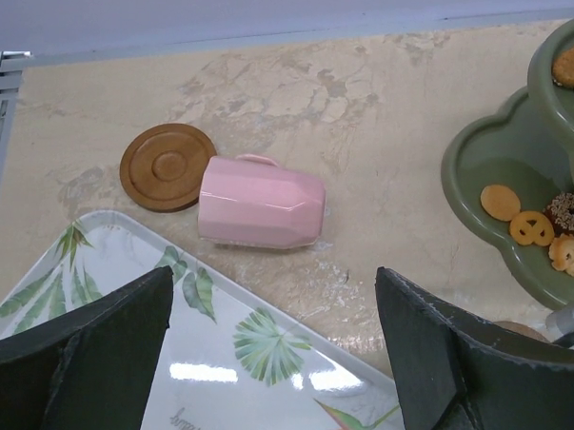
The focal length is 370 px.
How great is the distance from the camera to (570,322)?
6.82 inches

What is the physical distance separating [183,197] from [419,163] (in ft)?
0.880

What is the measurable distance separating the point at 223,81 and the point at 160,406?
37.1cm

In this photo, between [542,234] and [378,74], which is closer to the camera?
[542,234]

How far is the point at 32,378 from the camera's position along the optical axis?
0.224 ft

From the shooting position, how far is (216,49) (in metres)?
0.493

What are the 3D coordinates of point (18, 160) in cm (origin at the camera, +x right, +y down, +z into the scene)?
(-31.5, -6.4, 43.7)

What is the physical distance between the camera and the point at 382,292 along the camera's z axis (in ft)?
0.450

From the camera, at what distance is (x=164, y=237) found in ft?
1.302

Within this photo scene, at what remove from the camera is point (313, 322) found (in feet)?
1.185

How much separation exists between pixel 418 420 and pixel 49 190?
0.450 meters

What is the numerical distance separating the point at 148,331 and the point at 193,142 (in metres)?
0.335

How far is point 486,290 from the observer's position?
369 millimetres

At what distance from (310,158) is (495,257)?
22.4 cm

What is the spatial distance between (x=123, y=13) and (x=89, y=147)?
183 millimetres

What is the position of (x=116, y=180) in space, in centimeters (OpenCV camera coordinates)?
(-19.4, -4.0, 42.4)

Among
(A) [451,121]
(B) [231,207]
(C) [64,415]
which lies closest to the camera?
(C) [64,415]

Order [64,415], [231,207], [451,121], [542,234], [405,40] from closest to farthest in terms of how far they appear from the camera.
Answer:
[64,415], [231,207], [542,234], [451,121], [405,40]

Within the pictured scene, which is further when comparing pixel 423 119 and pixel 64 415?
pixel 423 119

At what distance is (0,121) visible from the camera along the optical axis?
1.572 feet

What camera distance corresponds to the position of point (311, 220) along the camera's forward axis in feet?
1.094

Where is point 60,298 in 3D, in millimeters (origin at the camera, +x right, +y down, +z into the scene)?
(-225, 83, 369)

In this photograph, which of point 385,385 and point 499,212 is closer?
point 385,385
